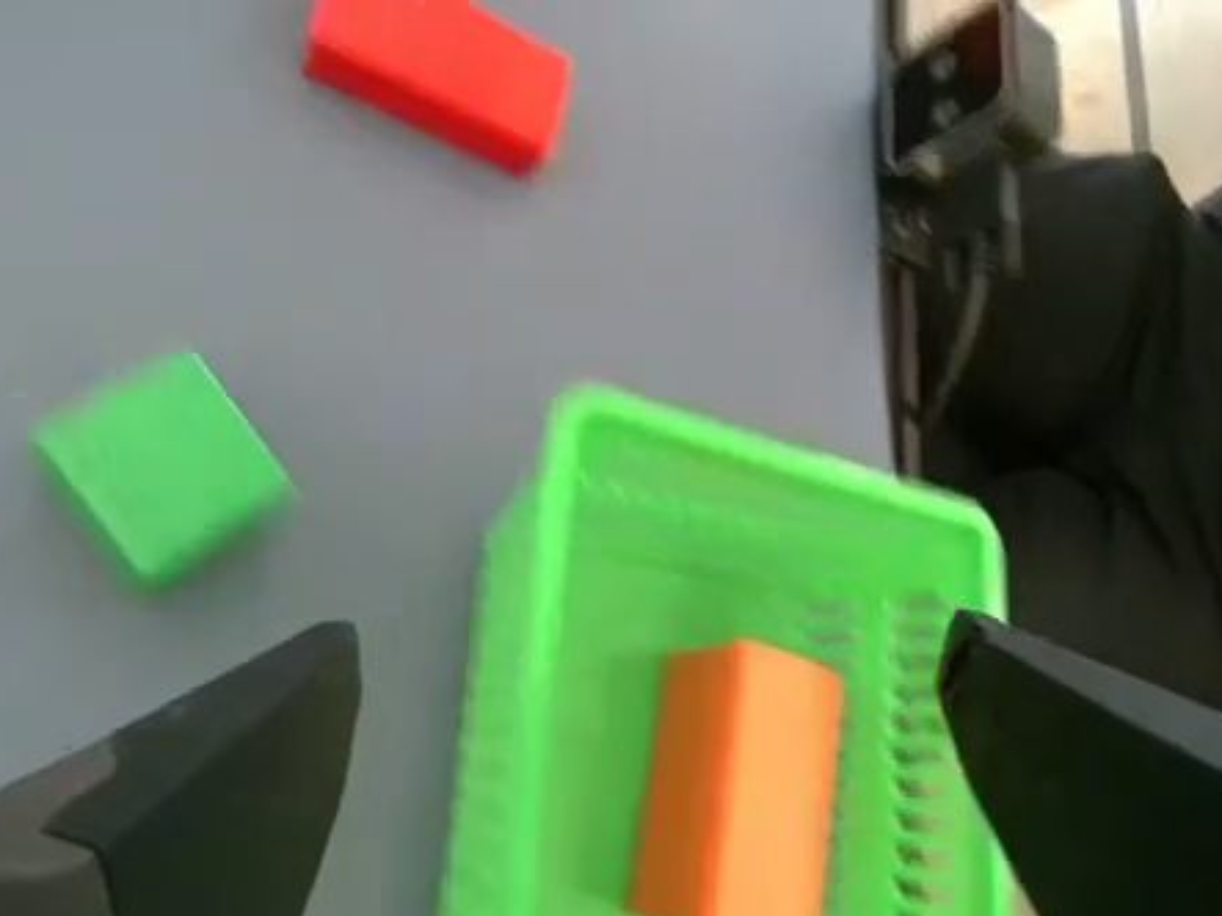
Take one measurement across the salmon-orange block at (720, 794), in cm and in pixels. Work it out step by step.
Real span ~ 4.4 cm
Edge pixels: (648, 786), (832, 807)
Apparent span = sqrt((832 - 648)**2 + (807 - 786)**2) = 185 px
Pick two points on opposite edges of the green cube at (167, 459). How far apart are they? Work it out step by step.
Real span ~ 3.3 cm
Edge pixels: (88, 515), (240, 409)
Apparent span = sqrt((240 - 88)**2 + (515 - 409)**2) = 185 px
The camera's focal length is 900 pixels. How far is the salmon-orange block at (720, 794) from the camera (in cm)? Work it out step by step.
Distance from the camera = focal length * real span / apparent span = 900 * 4.4 / 185 = 21.4 cm
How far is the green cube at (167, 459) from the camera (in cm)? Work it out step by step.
Distance from the camera = focal length * real span / apparent span = 900 * 3.3 / 185 = 16.1 cm
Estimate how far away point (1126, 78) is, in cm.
190.5
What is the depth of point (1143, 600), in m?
0.621
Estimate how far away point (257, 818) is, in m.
0.080
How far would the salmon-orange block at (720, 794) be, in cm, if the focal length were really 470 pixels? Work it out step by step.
Distance from the camera = focal length * real span / apparent span = 470 * 4.4 / 185 = 11.2 cm
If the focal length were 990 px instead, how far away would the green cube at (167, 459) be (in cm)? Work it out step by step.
Distance from the camera = focal length * real span / apparent span = 990 * 3.3 / 185 = 17.7 cm
